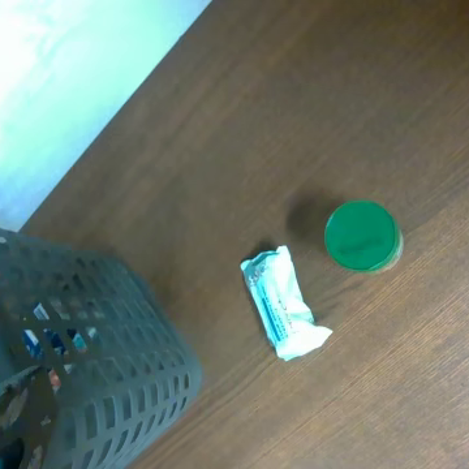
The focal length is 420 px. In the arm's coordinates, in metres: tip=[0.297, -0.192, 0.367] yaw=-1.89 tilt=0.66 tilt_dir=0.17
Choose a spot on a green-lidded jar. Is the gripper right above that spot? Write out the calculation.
Green-lidded jar: pixel (362, 235)
Where the gripper would land: (400, 314)
Gap right in the picture ≈ -0.025 m
Gap up in the picture ≈ 0.075 m
Picture right, in the arm's axes = (cos(yaw), sin(yaw)) = (cos(-1.89), sin(-1.89)) = (-0.314, -0.949)
Picture up, in the arm's axes = (-sin(yaw), cos(yaw)) = (0.949, -0.314)
Move = gap right × picture right + gap up × picture up = -0.025 × (-0.314, -0.949) + 0.075 × (0.949, -0.314) = (0.079, 0.000) m
Target = tip + move = (0.297, -0.192) + (0.079, 0.000) = (0.376, -0.192) m
Length of the move = √(0.079² + 0.000²) = 0.079 m
Lined up (within 0.02 m)? 0.079 ≥ 0.02, so no
